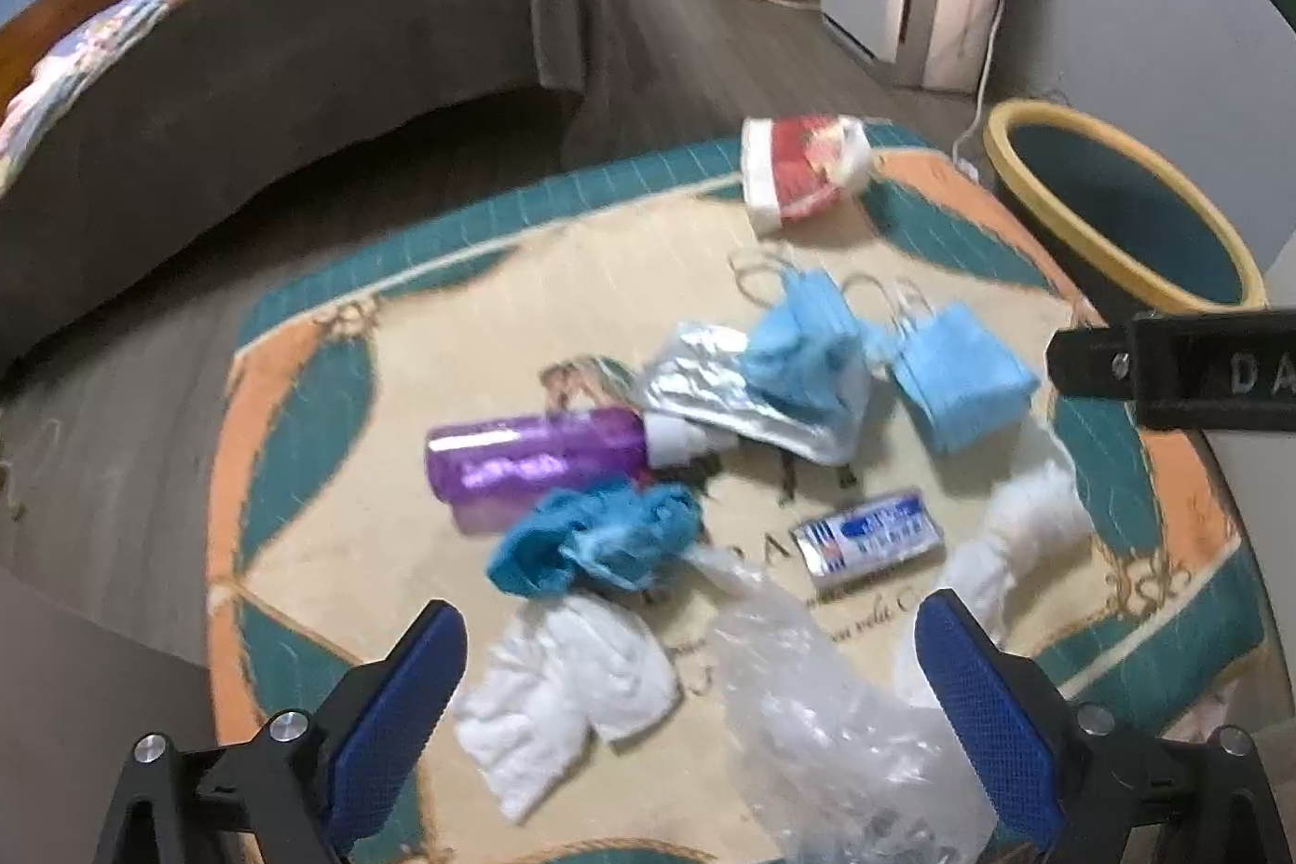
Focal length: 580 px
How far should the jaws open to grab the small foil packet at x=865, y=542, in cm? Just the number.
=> 2.8
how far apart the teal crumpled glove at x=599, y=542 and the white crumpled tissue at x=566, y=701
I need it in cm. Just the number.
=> 5.8
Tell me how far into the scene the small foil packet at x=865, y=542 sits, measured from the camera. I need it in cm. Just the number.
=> 20.7
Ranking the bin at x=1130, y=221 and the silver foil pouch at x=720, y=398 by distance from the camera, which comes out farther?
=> bin
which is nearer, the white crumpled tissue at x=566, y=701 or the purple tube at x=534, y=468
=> white crumpled tissue
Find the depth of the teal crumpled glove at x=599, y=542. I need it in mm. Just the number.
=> 181
